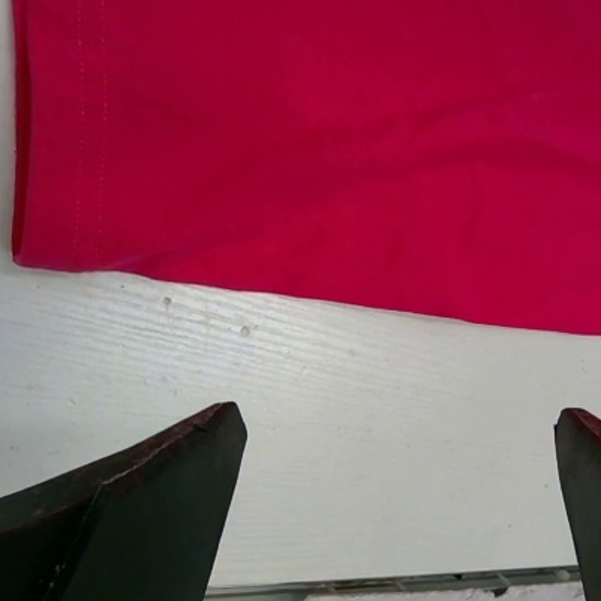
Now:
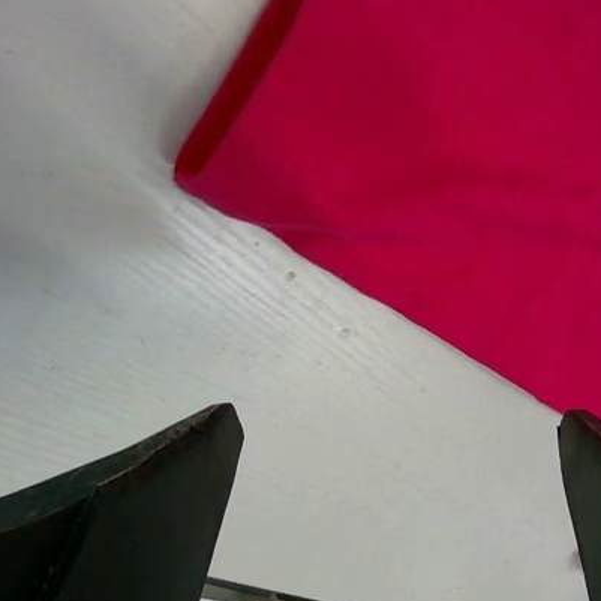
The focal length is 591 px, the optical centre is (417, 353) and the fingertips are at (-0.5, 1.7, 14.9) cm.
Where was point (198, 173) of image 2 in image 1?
[21, 246]
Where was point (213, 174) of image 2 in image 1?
[37, 243]
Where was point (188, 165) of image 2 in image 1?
[16, 245]
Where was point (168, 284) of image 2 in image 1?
[67, 346]
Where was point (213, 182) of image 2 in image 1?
[40, 248]
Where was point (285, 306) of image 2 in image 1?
[177, 328]
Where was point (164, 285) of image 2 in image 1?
[64, 349]
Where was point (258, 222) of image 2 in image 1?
[104, 267]
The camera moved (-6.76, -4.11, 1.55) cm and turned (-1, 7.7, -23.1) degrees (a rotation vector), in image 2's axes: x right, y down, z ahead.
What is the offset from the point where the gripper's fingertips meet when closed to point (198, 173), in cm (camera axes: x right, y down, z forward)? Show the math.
Match in image 1: (21, 246)
Lens distortion: small
Corrected for the turn = (21, 246) rotated by (1, -7.7, 23.1) degrees = (-19, 44)
Disparity in x = -19 − 198 = -217 px
Pixels from centre = -19 − 417 = -436 px
Depth = (focal length × move right − pixels from centre × move ahead) ÷ disparity = (591 × (-6.76) − (-436) × 1.55) ÷ (-217) = (-3995.16 − (-675.8)) ÷ (-217) = -3319.36 ÷ (-217) = 15.3 cm
Right of the camera = (x − centre x) × depth ÷ focal length = (198 − 417) × 15.3 ÷ 591 = -5.7 cm
Down from the camera = (y − centre y) × depth ÷ focal length = (173 − 353) × 15.3 ÷ 591 = -4.7 cm
From the fingertips = (right, down, depth) − fingertips = (-5.7, -4.7, 15.3) − (-0.5, 1.7, 14.9) = (-5.2, -6.4, 0.4) cm
Between the fingers? no
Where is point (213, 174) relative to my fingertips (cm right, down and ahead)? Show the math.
Match in image 1: (37, 243)
Lens distortion: small
Corrected for the turn = (37, 243) rotated by (1, -7.7, 23.1) degrees = (0, 50)
Disparity in x = 0 − 213 = -213 px
Pixels from centre = 0 − 417 = -417 px
Depth = (focal length × move right − pixels from centre × move ahead) ÷ disparity = (591 × (-6.76) − (-417) × 1.55) ÷ (-213) = (-3995.16 − (-646.35)) ÷ (-213) = -3348.81 ÷ (-213) = 15.7 cm
Right of the camera = (x − centre x) × depth ÷ focal length = (213 − 417) × 15.7 ÷ 591 = -5.4 cm
Down from the camera = (y − centre y) × depth ÷ focal length = (174 − 353) × 15.7 ÷ 591 = -4.8 cm
From the fingertips = (right, down, depth) − fingertips = (-5.4, -4.8, 15.7) − (-0.5, 1.7, 14.9) = (-4.9, -6.5, 0.8) cm
Between the fingers? no
